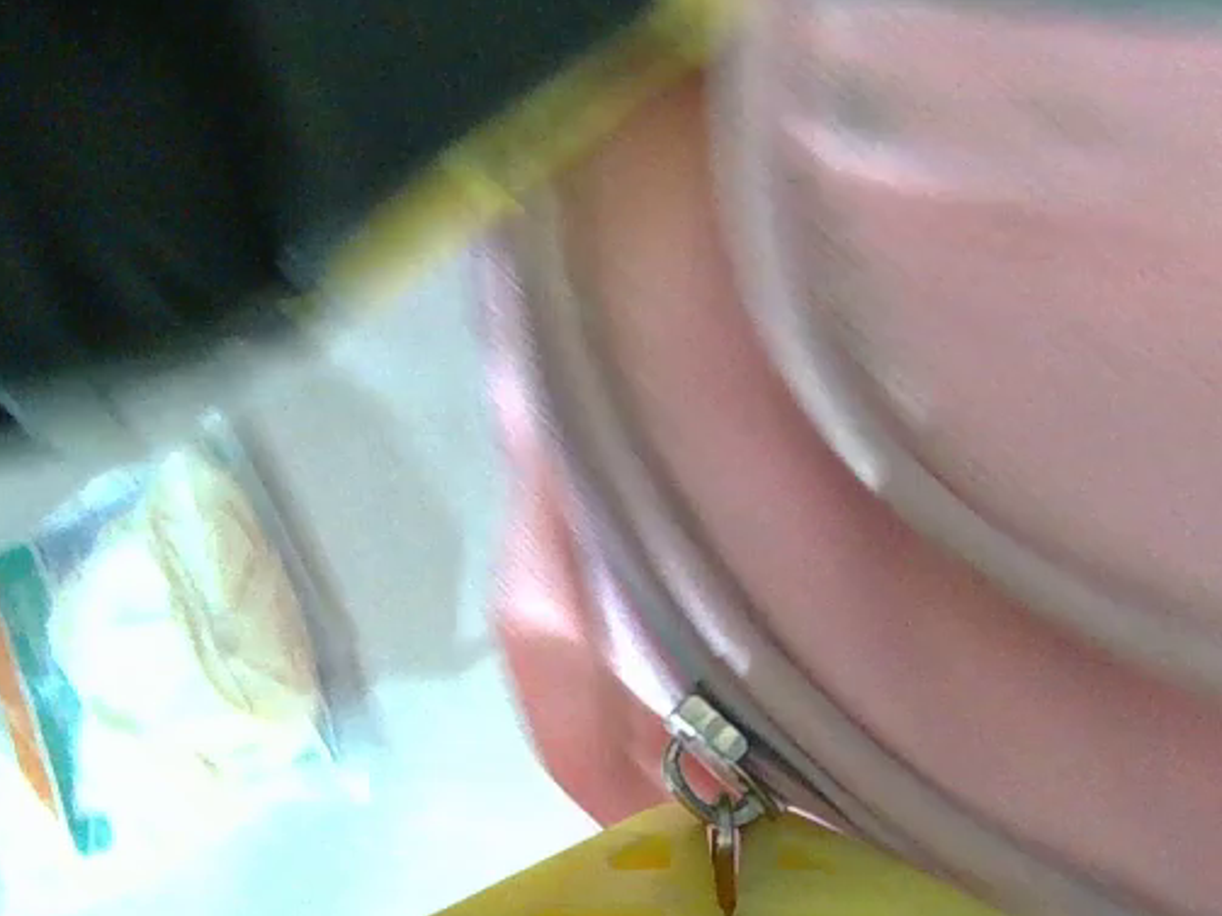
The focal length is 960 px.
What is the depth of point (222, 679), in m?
0.230
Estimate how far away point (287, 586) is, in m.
0.226
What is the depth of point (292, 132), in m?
0.062
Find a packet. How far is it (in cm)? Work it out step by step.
Location: (144, 683)
Opposite edges: (53, 511), (205, 847)
Apparent span = √((205 - 53)² + (847 - 511)²) = 369 px
True span ≈ 9.3 cm
Distance from the camera = focal length × true span / apparent span = 960 × 9.3 / 369 = 24.2 cm
